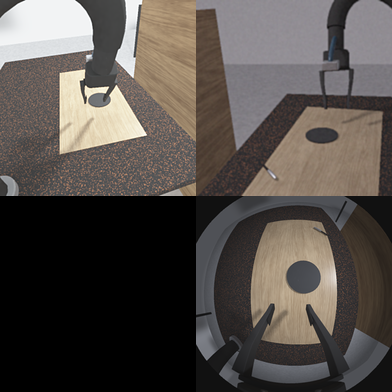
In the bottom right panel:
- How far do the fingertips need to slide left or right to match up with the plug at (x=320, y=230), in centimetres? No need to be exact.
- 12 centimetres right.
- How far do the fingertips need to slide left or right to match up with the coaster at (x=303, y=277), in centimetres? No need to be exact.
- 4 centimetres right.
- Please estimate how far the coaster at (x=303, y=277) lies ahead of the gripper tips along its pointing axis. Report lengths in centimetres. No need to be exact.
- Roughly 7 centimetres.
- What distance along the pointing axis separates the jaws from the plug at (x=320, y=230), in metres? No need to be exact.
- Roughly 0.16 metres.
